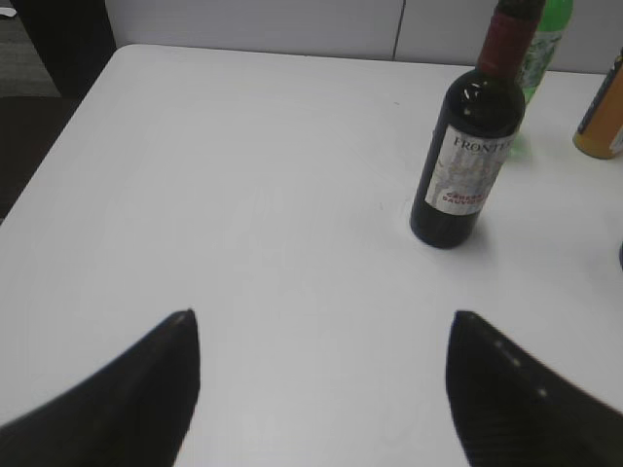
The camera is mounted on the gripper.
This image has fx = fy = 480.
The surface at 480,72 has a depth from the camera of 33.9 cm.
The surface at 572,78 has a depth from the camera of 70.8 cm.
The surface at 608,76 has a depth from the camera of 53.3 cm.
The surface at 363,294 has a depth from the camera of 42.1 cm.
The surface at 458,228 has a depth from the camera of 43.3 cm.
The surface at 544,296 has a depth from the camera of 43.0 cm.
